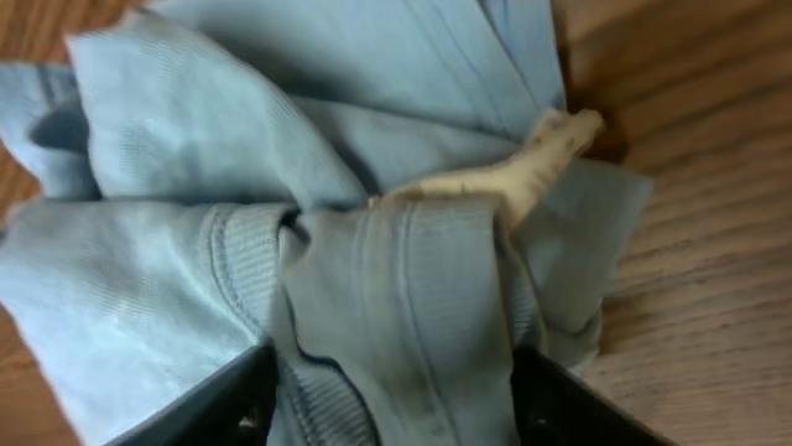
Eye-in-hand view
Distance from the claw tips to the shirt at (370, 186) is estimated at five centimetres.
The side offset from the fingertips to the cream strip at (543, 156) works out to three centimetres to the right.
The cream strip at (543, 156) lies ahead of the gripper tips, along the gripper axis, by two centimetres.
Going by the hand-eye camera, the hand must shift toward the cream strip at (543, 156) up.
